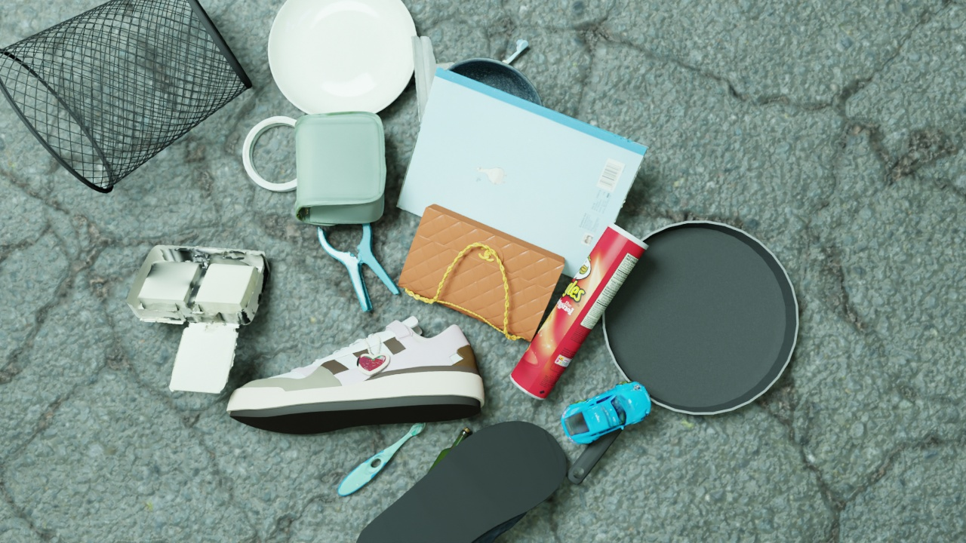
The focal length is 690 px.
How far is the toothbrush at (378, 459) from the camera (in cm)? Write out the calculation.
Opposite edges: (337, 494), (425, 426)
Physical size parallel to the image plane ≈ 13.3 cm
Size in the image = √((425 − 337)² + (494 − 426)²) = 111 px
Distance from the camera = focal length × physical size ÷ size in the image = 690 × 13.3 ÷ 111 = 82.7 cm
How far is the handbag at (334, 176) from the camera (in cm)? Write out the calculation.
Opposite edges: (340, 112), (340, 224)
Physical size parallel to the image plane ≈ 13.2 cm
Size in the image = 224 − 112 = 112 px
Distance from the camera = focal length × physical size ÷ size in the image = 690 × 13.2 ÷ 112 = 81.3 cm
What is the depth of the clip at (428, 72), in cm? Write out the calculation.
Opposite edges: (415, 36), (421, 122)
Physical size parallel to the image plane ≈ 10.4 cm
Size in the image = √((421 − 415)² + (122 − 36)²) = 86 px
Distance from the camera = focal length × physical size ÷ size in the image = 690 × 10.4 ÷ 86 = 83.4 cm
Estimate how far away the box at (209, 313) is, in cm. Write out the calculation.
Opposite edges: (197, 246), (197, 392)
Physical size parallel to the image plane ≈ 16.8 cm
Size in the image = 392 − 246 = 146 px
Distance from the camera = focal length × physical size ÷ size in the image = 690 × 16.8 ÷ 146 = 79.4 cm
